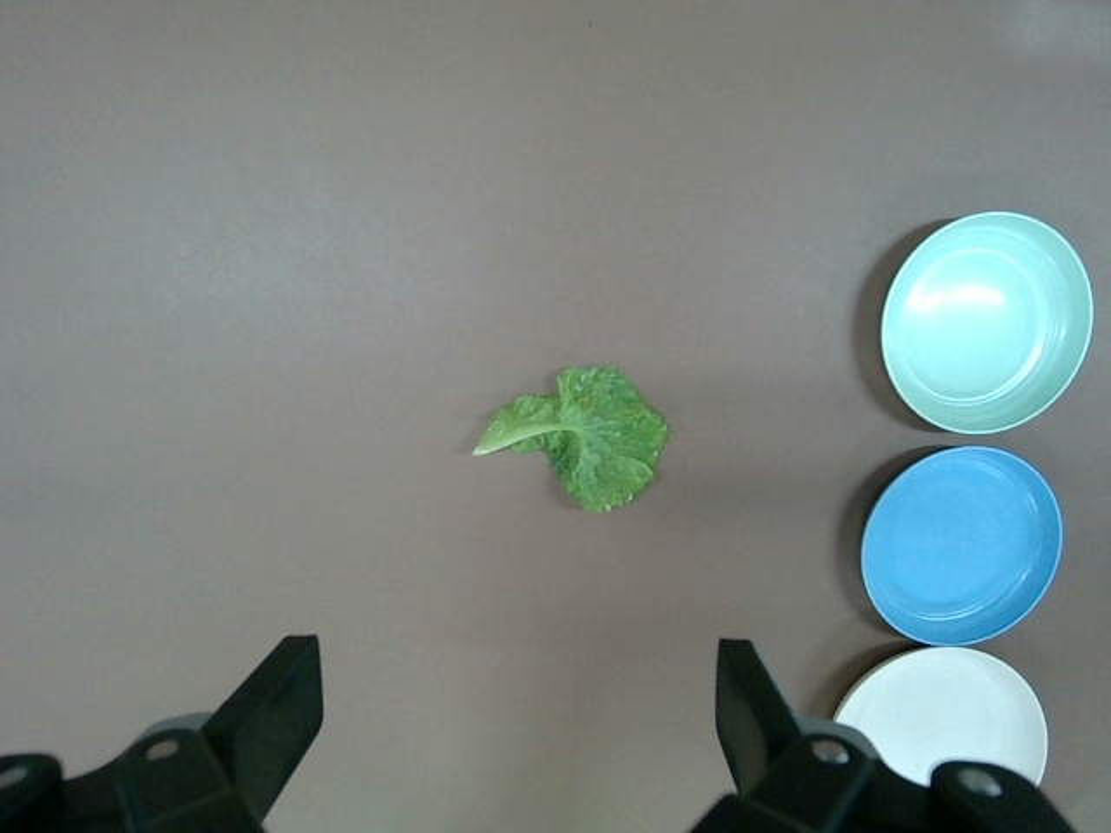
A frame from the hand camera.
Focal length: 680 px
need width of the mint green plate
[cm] 19.5
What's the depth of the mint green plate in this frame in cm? 62.0
